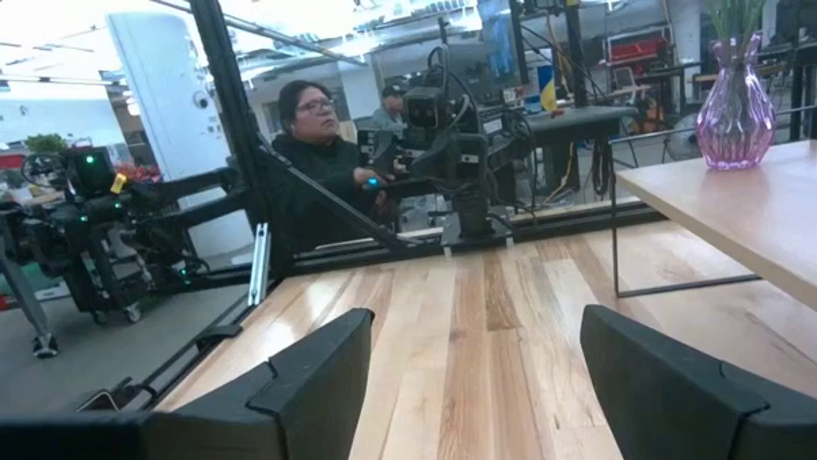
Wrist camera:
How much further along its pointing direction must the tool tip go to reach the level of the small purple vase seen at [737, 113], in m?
0.30 metres.
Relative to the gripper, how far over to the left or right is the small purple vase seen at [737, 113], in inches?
10 inches right.
